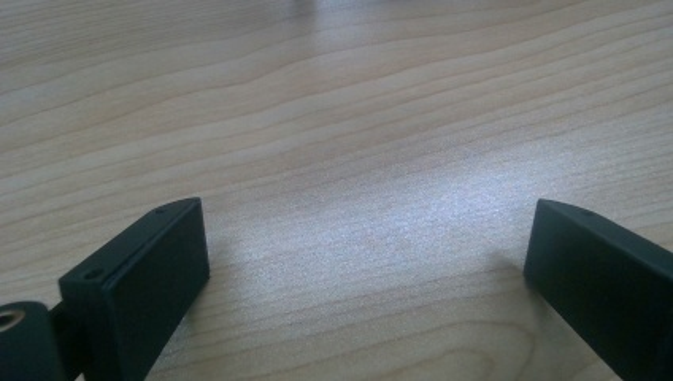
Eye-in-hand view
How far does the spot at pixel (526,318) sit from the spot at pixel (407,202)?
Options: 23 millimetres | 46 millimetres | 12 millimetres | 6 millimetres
46 millimetres
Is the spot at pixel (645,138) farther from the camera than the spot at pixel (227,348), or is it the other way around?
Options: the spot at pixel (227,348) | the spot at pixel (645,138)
the spot at pixel (645,138)
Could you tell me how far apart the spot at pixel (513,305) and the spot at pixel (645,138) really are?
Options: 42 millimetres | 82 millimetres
82 millimetres
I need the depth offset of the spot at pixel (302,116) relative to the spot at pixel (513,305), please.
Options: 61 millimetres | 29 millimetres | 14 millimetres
29 millimetres
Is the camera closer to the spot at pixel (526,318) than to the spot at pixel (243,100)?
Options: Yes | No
Yes
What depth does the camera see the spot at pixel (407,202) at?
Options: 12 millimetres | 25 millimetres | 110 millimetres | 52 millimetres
110 millimetres
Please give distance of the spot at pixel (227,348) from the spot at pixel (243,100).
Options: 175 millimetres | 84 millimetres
84 millimetres
